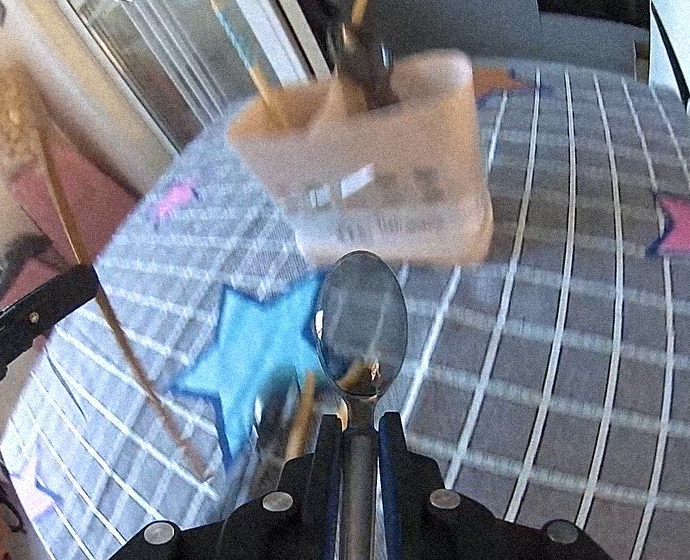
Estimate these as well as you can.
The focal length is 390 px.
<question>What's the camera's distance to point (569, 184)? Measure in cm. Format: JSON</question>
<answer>{"value_cm": 27.9}</answer>
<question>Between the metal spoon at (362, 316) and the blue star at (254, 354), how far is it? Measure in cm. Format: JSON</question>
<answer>{"value_cm": 18.1}</answer>
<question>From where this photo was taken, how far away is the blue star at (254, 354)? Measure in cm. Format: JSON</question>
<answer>{"value_cm": 28.7}</answer>
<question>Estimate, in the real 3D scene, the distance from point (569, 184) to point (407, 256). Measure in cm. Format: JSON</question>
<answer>{"value_cm": 15.6}</answer>
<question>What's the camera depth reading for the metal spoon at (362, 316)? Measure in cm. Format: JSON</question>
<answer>{"value_cm": 12.9}</answer>
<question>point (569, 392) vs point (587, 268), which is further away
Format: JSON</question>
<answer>{"value": "point (587, 268)"}</answer>
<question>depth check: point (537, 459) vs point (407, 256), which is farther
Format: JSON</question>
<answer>{"value": "point (407, 256)"}</answer>
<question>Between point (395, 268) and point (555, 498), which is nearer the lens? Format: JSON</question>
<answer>{"value": "point (555, 498)"}</answer>
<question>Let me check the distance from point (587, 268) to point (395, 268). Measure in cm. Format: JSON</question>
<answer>{"value_cm": 14.1}</answer>
